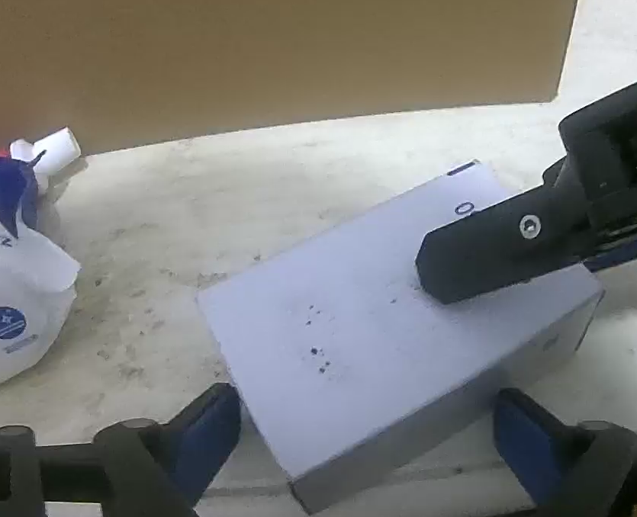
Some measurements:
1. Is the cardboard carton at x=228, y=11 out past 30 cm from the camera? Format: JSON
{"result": false}
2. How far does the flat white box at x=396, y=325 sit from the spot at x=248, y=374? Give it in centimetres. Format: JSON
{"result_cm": 3.7}
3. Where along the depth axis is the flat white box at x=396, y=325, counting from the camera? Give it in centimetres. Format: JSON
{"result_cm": 13.6}
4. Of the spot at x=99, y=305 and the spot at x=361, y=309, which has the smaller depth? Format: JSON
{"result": "spot at x=361, y=309"}
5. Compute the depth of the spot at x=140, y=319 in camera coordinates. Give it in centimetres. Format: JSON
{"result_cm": 19.1}
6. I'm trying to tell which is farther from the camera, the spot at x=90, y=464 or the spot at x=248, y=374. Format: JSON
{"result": "spot at x=248, y=374"}
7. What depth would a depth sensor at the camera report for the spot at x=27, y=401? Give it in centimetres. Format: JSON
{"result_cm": 17.5}
